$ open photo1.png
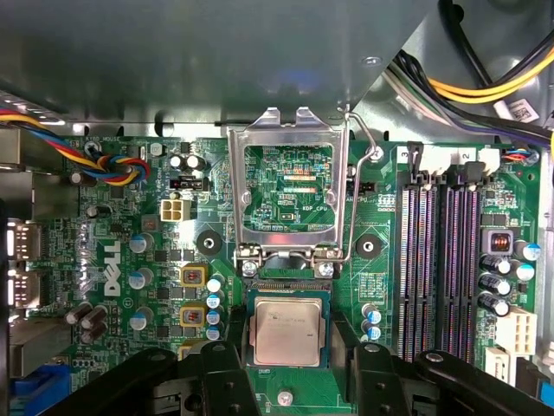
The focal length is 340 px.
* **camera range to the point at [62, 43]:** 9 cm
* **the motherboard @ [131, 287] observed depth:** 16 cm
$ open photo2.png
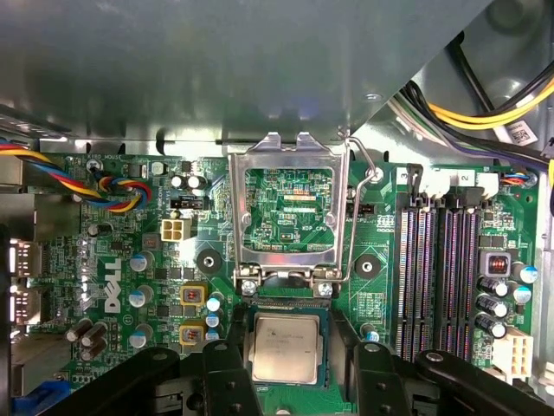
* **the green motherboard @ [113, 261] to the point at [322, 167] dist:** 11 cm
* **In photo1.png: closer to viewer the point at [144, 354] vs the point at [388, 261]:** The point at [144, 354]
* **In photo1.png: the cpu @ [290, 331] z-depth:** 15 cm
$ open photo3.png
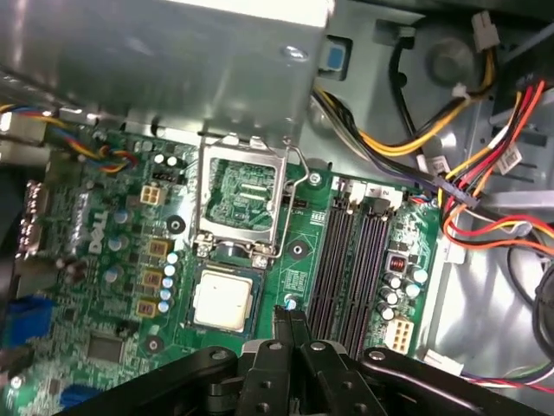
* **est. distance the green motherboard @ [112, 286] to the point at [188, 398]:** 14 cm
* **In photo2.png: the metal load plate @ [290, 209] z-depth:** 16 cm
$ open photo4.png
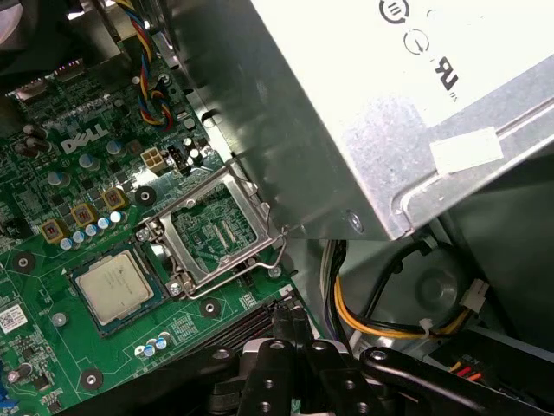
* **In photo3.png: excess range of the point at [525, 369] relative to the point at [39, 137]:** 4 cm
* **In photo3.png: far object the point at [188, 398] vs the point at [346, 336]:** The point at [346, 336]
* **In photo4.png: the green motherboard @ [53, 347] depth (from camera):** 19 cm
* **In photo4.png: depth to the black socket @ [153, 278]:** 19 cm
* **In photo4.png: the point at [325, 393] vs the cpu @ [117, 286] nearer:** The point at [325, 393]
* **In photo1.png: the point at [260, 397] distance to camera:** 16 cm
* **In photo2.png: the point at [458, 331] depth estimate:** 16 cm
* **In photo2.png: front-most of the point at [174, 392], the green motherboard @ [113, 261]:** The point at [174, 392]
